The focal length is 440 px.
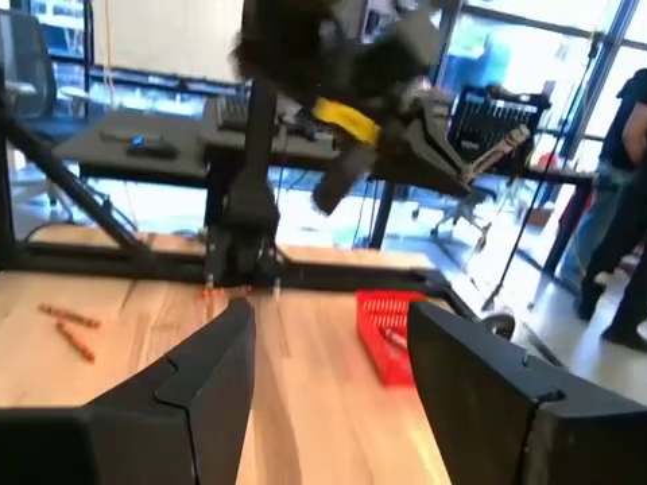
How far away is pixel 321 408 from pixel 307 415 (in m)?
0.021

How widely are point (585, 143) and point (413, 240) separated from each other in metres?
2.015

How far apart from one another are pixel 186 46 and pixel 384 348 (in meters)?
2.879

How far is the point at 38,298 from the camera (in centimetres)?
57.9

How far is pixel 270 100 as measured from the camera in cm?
61.0

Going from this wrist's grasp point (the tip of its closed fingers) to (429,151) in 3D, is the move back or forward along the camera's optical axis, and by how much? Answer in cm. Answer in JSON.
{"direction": "forward", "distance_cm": 23.2}

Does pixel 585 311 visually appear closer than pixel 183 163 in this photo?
No

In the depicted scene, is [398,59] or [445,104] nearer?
[398,59]

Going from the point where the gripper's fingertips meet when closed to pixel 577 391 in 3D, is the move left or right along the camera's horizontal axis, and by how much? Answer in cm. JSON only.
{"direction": "right", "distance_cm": 3.3}

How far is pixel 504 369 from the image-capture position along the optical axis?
7.1 centimetres

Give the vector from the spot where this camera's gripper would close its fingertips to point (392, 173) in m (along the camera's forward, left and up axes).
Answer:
(0.236, -0.050, 0.073)

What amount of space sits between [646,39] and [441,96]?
115.93 inches

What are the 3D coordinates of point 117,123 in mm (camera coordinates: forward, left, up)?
(1255, 611, 355)

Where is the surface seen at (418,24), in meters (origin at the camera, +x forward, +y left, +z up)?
(0.290, -0.062, 0.143)

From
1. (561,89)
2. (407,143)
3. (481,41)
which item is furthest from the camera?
(561,89)

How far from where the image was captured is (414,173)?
342 mm

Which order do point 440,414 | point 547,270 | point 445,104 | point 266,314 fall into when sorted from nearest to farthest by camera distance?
point 440,414 → point 266,314 → point 445,104 → point 547,270

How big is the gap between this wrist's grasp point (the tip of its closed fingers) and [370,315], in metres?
0.512

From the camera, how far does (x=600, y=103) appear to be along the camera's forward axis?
13.316ft

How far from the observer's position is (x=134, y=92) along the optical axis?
300.5 centimetres

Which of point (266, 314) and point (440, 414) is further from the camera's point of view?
point (266, 314)

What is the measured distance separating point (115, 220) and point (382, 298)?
0.420 metres

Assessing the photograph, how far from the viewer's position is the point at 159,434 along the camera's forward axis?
0.151 ft

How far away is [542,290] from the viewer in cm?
311.8

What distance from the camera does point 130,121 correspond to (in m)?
1.288

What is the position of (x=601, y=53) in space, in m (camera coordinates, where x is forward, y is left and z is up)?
(3.939, -2.430, 1.660)

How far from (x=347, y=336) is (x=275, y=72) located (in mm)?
423
